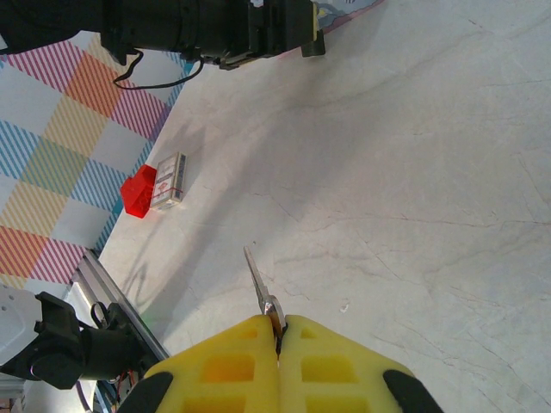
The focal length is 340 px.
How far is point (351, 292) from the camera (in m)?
0.292
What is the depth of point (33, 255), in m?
0.645
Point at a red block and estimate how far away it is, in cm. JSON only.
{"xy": [139, 194], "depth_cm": 56.0}
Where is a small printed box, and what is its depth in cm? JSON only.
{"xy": [170, 180], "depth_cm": 53.1}
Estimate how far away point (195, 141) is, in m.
0.562
